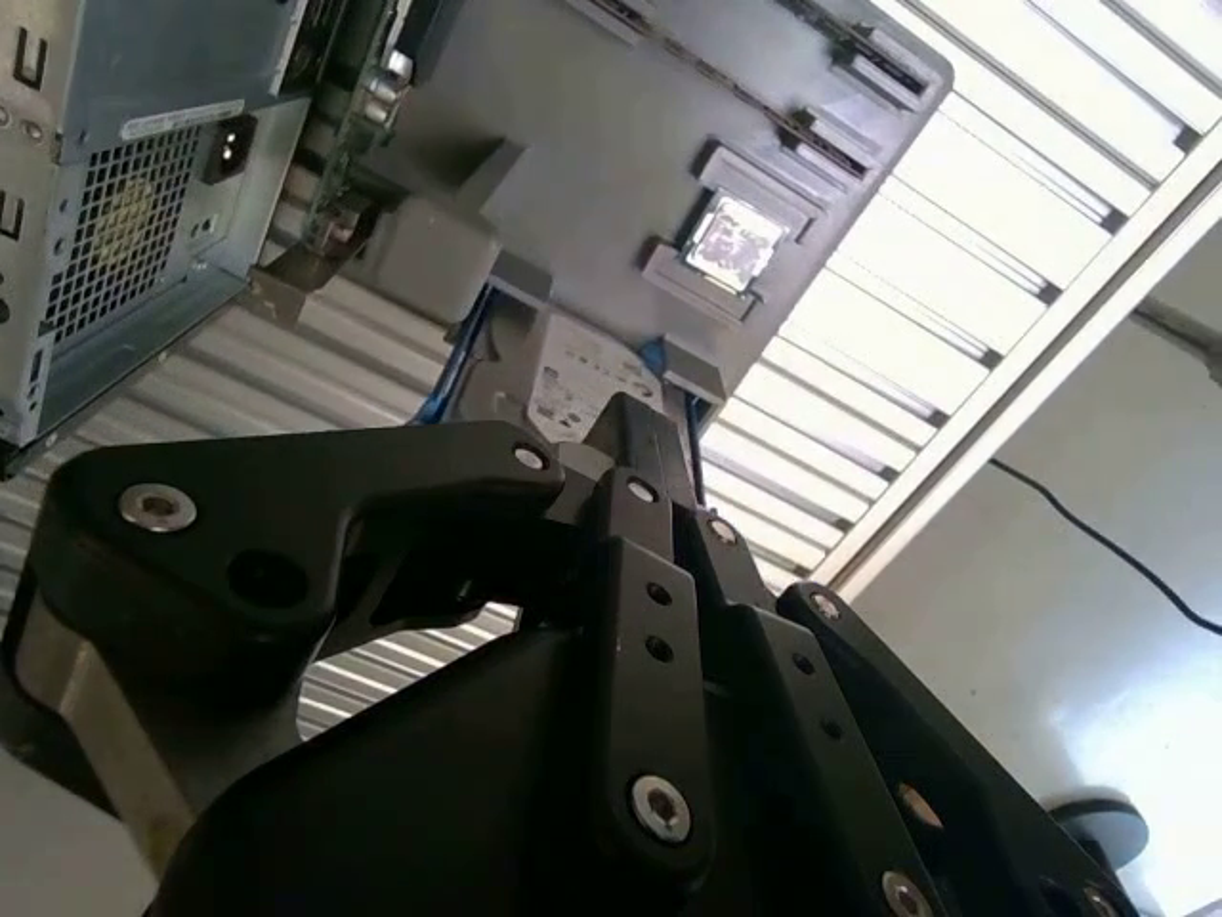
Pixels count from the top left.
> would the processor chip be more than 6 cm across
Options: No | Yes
No
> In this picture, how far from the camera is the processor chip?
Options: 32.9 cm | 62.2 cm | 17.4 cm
32.9 cm
